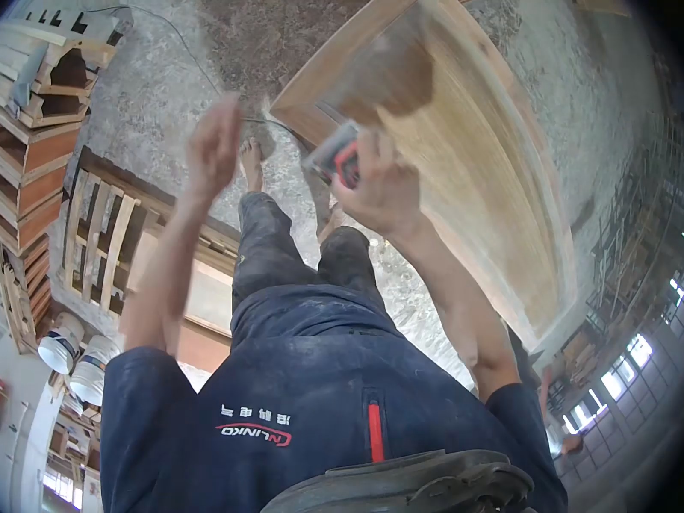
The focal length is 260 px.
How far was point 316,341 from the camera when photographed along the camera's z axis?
0.947ft

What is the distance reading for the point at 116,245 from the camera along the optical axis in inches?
35.31

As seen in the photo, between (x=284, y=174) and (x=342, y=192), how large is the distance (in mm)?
852

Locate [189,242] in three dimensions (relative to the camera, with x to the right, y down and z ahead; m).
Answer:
(-0.193, -0.019, 0.295)

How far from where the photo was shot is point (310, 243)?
4.258 ft

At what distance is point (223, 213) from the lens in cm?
112.0

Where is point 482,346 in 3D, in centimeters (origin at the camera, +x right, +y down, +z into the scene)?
(18.4, 11.4, 29.1)

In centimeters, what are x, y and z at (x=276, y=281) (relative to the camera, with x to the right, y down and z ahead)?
(-13.2, 5.0, 51.5)

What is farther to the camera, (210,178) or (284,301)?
(284,301)

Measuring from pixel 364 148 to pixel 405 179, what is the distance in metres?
0.063

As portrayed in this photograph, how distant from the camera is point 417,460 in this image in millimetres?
80

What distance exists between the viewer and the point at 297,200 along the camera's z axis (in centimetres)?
117.8

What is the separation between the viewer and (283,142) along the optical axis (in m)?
1.013

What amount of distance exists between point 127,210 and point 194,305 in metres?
0.563

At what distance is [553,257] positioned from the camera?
77.4 centimetres

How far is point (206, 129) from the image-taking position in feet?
0.900

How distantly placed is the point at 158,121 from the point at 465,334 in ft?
4.140

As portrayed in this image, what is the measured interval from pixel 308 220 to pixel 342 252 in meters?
0.542

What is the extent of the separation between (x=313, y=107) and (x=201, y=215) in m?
0.249
